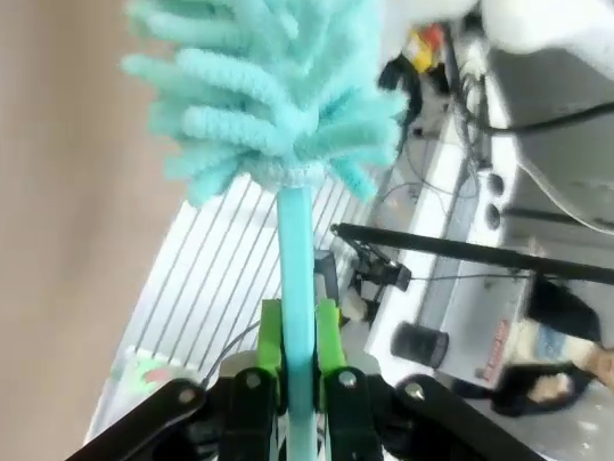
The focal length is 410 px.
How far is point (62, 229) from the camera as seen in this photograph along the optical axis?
1.003 ft

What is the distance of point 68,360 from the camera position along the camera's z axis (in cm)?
32.2

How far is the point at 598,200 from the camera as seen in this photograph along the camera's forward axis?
81.12 inches

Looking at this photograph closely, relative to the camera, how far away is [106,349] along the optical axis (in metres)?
0.350

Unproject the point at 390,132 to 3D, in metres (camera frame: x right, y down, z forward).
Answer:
(0.021, -0.024, 0.099)

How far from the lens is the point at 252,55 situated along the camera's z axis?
0.093 m

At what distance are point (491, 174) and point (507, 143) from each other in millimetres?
167

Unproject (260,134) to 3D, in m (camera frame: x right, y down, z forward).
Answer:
(-0.011, -0.023, 0.096)

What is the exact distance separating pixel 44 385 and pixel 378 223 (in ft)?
2.345

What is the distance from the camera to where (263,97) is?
0.307ft

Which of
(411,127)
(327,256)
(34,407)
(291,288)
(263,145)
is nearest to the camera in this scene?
(263,145)

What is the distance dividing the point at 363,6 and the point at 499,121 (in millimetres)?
1185

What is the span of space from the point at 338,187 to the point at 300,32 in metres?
0.690

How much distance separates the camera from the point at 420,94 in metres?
0.905

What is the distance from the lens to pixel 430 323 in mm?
917

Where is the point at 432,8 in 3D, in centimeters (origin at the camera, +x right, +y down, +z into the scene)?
(20.5, -35.6, 58.1)

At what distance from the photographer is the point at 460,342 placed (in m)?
0.940

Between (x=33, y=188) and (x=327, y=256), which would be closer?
(x=33, y=188)

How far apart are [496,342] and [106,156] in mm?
871

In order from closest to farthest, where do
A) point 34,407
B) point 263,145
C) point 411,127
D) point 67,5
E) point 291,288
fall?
point 263,145 → point 291,288 → point 67,5 → point 34,407 → point 411,127

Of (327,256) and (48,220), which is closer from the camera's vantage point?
(48,220)

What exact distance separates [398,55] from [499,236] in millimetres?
722

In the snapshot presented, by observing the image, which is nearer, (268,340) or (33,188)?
(268,340)
